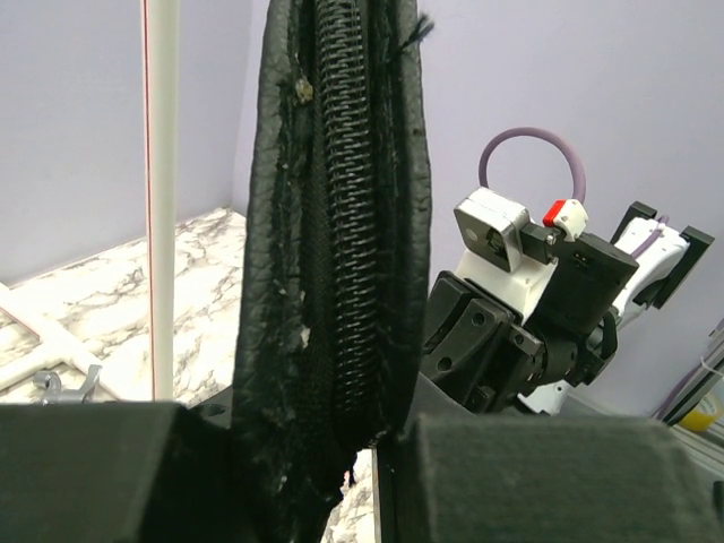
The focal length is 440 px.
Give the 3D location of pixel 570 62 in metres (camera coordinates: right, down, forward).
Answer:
(0.315, -0.328, 0.672)

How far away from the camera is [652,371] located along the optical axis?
80.0 centimetres

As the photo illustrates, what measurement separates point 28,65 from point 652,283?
2.826 feet

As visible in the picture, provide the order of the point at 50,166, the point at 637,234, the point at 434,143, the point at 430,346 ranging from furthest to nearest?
the point at 434,143 > the point at 50,166 > the point at 637,234 > the point at 430,346

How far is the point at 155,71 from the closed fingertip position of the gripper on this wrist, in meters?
0.292

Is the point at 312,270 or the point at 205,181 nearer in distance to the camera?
the point at 312,270

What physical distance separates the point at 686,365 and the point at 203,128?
1.033 metres

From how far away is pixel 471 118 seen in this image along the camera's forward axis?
0.779 m

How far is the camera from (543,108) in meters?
0.716

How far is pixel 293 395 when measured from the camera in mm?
73

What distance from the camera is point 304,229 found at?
0.076 metres

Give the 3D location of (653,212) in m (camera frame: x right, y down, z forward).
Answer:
(0.342, -0.077, 0.521)

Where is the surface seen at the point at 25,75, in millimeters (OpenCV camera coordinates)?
(-467, -277, 603)

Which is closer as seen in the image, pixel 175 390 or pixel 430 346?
pixel 430 346

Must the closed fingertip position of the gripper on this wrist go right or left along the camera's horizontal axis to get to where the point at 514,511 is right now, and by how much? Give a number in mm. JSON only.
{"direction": "right", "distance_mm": 17}

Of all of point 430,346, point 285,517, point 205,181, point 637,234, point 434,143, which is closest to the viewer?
point 285,517

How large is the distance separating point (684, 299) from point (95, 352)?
0.938m

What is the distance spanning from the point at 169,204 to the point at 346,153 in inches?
14.36

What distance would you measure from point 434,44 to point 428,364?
67.0 centimetres

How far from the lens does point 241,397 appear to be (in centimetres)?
6.5

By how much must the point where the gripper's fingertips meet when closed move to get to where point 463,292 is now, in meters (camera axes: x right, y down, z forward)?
(0.068, -0.009, 0.129)

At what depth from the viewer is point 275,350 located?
69 millimetres

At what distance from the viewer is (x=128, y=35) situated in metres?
0.699

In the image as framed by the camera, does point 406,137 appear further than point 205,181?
No

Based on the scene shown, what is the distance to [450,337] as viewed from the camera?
270mm

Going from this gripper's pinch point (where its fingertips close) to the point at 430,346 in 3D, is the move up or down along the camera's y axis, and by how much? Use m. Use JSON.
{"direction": "down", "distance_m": 0.025}

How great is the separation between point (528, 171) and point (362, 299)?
0.768 meters
